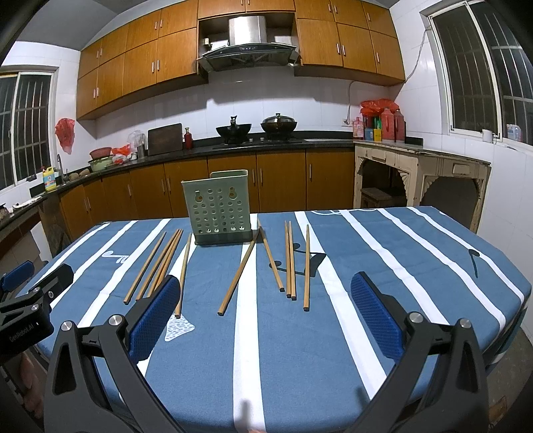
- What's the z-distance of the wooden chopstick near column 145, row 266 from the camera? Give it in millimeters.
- The camera is 342 mm from the wooden chopstick near column 145, row 266.
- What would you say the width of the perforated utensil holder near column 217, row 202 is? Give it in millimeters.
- 126 mm, roughly.
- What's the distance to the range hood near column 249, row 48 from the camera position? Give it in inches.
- The range hood near column 249, row 48 sits about 49.4 in away.
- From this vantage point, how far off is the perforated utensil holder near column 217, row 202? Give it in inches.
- Estimated at 15.5 in.
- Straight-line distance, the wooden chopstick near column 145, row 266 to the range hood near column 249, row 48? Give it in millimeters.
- 1720 mm or so.
